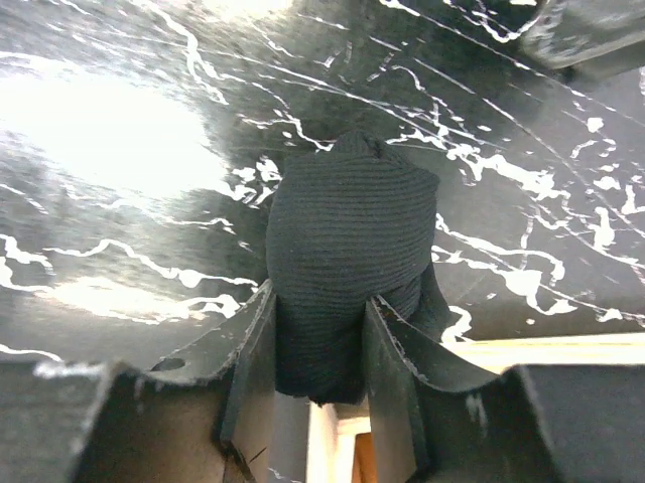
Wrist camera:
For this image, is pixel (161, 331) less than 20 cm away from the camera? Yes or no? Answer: yes
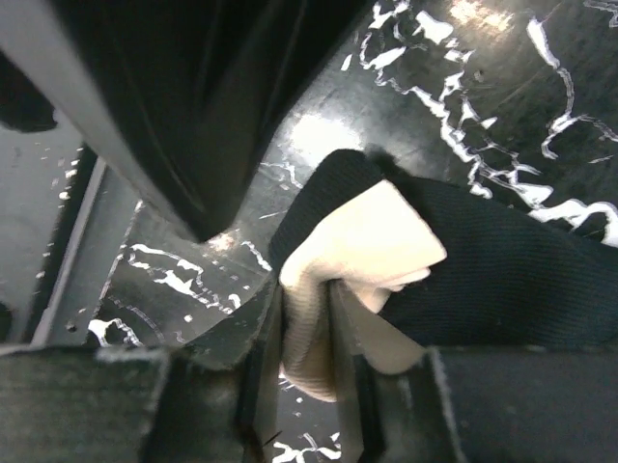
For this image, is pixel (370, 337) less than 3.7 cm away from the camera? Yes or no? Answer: no
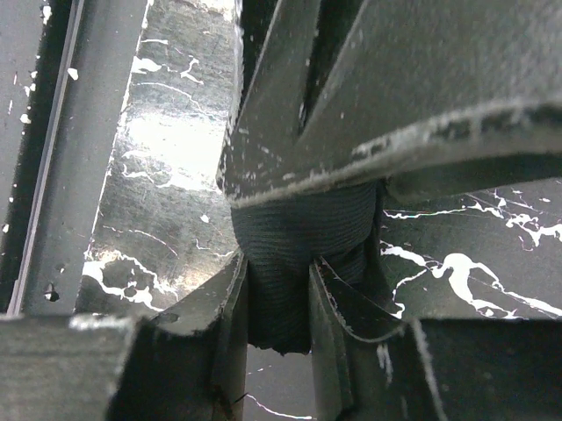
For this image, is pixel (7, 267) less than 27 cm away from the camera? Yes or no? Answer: yes
